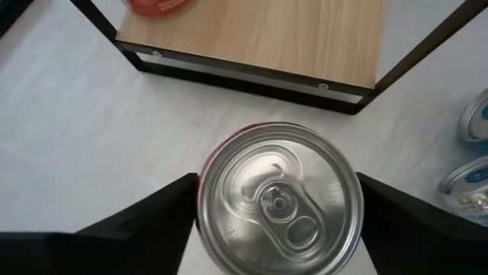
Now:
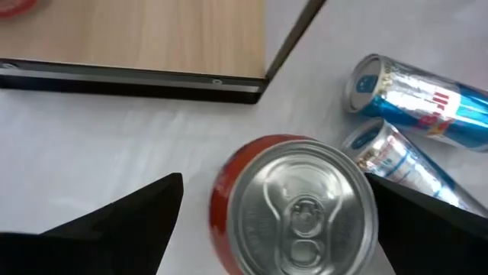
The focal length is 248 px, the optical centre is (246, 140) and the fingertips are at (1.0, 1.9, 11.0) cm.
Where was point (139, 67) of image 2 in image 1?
[254, 64]
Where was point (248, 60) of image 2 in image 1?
[359, 69]
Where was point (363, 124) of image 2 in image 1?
[485, 156]
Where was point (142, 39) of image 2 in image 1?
[261, 39]
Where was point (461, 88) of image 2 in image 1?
out of view
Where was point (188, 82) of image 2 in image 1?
[295, 84]
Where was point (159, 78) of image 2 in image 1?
[269, 76]
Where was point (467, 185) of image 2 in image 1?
out of view
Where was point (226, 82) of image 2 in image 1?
[332, 87]
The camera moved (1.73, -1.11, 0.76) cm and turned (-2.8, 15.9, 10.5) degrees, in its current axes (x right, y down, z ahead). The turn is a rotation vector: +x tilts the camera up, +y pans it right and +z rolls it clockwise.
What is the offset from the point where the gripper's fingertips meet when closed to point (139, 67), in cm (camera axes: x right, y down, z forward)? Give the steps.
In image 1: (254, 64)
Lens distortion: small
Corrected for the turn = (254, 64) rotated by (2.8, -15.9, -10.5) degrees = (168, 54)
Parallax in x = 168 - 139 = 29 px
Pixels from centre = 168 - 246 = -78 px
Depth = (focal length × move right - pixels from centre × move ahead) / parallax = (248 × 1.73 - (-78) × 0.76) / 29 = (429.04 - (-59.28)) / 29 = 488.32 / 29 = 16.8 cm
Right of the camera = (x - centre x) × depth / focal length = (139 - 246) × 16.8 / 248 = -7.2 cm
Down from the camera = (y - centre y) × depth / focal length = (67 - 140) × 16.8 / 248 = -4.9 cm
Offset = (right, down, depth) - fingertips = (-7.2, -4.9, 16.8) - (1.0, 1.9, 11.0) = (-8.2, -6.8, 5.8) cm
If I closed now, would that point be between the fingertips? no
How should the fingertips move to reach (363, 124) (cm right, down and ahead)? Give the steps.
In image 1: (485, 156)
Lens distortion: small, but there's too little parallax to triangulate reliably
Estimated depth ≈ 21.6 cm
Right of the camera = (x - centre x) × depth / focal length = (363 - 246) × 21.6 / 248 = 10.2 cm
Down from the camera = (y - centre y) × depth / focal length = (124 - 140) × 21.6 / 248 = -1.4 cm
Offset = (right, down, depth) - fingertips = (10.2, -1.4, 21.6) - (1.0, 1.9, 11.0) = (9.2, -3.3, 10.6) cm
If I closed now, would that point be between the fingertips? no
